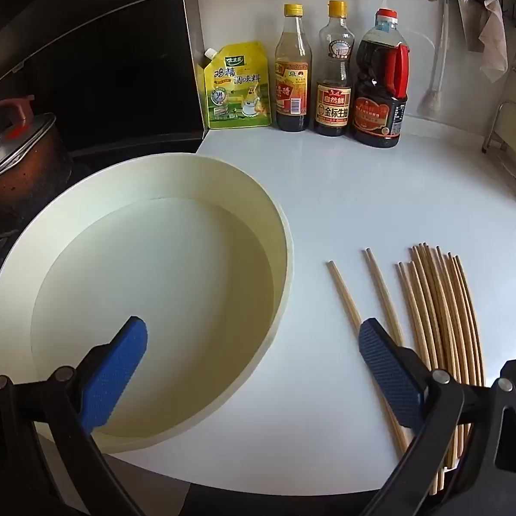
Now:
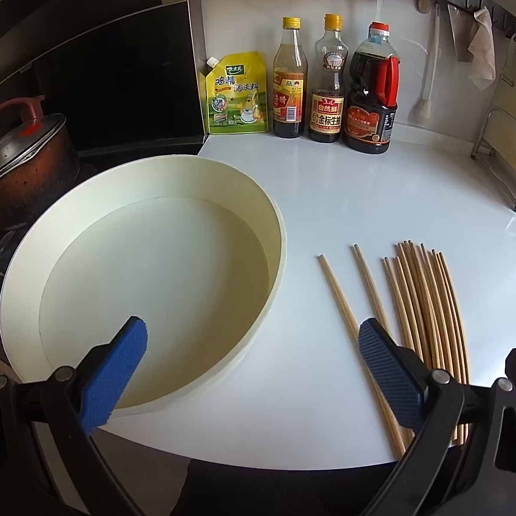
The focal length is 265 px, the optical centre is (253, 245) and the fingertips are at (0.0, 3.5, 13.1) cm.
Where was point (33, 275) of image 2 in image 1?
[24, 282]
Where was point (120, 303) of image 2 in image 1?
[115, 308]
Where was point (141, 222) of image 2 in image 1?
[135, 226]
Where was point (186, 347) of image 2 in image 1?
[186, 362]
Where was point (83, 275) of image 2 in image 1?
[76, 282]
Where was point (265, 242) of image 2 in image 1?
[267, 246]
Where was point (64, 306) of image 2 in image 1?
[57, 313]
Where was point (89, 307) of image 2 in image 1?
[83, 314]
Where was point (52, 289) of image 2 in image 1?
[45, 296]
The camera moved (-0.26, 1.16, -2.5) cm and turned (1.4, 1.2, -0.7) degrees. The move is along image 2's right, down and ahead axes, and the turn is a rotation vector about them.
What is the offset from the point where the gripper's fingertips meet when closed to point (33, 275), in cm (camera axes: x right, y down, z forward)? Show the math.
Match in image 1: (24, 282)
Lens distortion: too large to triangulate
Estimated depth ≈ 22.3 cm
Right of the camera ≈ -25.2 cm
Down from the camera ≈ 3.5 cm
From the fingertips = (right, down, depth) - fingertips = (-25.2, 3.5, 22.3) - (0.0, 3.5, 13.1) = (-25.2, 0.0, 9.2) cm
Would closing now pinch that exact spot? no
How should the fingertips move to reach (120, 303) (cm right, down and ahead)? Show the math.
Match in image 1: (115, 308)
Lens distortion: too large to triangulate
Estimated depth ≈ 22.9 cm
Right of the camera ≈ -12.9 cm
Down from the camera ≈ 5.6 cm
From the fingertips = (right, down, depth) - fingertips = (-12.9, 5.6, 22.9) - (0.0, 3.5, 13.1) = (-12.9, 2.1, 9.8) cm
Would closing now pinch that exact spot? no
